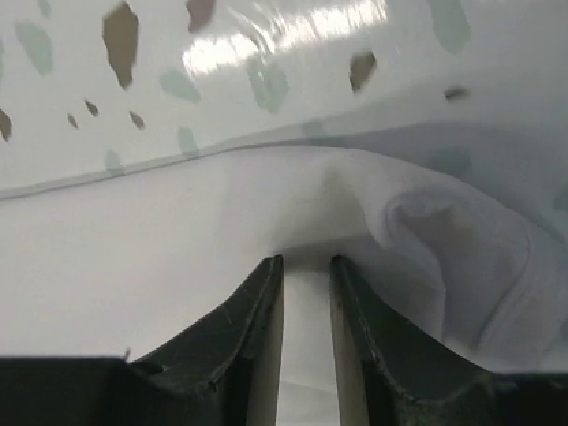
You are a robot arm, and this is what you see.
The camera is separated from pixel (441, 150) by 125 mm.
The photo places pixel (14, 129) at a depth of 203 mm.
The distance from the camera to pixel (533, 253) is 121 mm.
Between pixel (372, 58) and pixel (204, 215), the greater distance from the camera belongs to pixel (204, 215).
